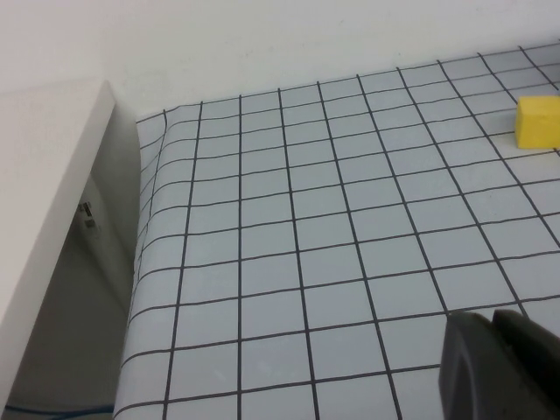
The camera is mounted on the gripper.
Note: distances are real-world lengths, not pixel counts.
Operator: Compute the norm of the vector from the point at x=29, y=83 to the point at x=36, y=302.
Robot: 14.2 in
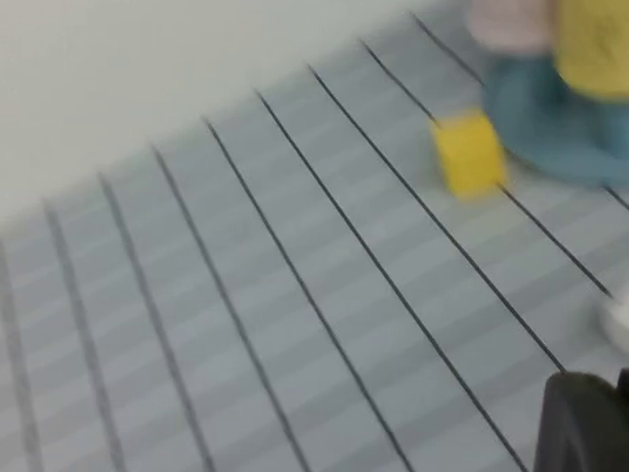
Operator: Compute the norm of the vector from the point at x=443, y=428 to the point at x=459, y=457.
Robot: 0.8 in
